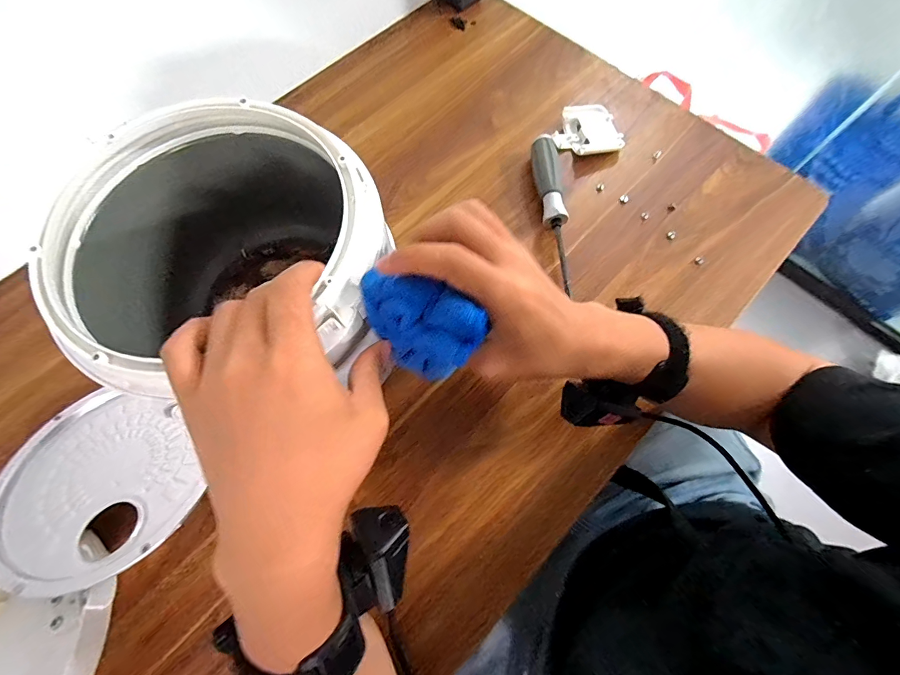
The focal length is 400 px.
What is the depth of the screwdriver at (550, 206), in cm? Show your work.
Opposite edges: (540, 135), (566, 293)
Real size across the line of sight ≈ 17.7 cm
Size in pixels = √((566 - 540)² + (293 - 135)²) = 160 px
Depth = focal length × real size / size in pixels = 400 × 17.7 / 160 = 44.2 cm
